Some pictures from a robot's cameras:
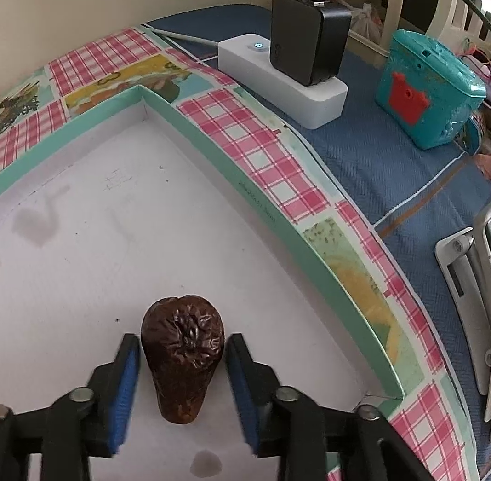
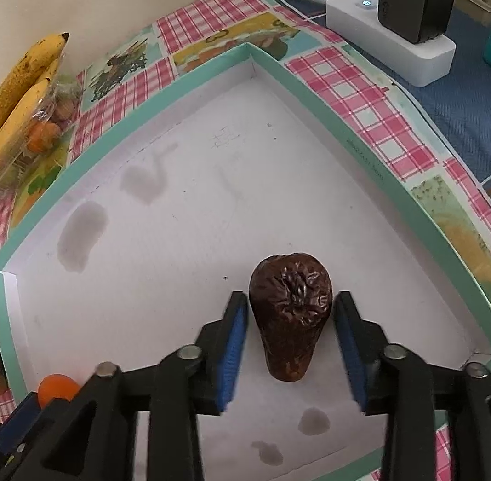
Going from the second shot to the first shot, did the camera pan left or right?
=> right
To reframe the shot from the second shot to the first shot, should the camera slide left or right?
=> right
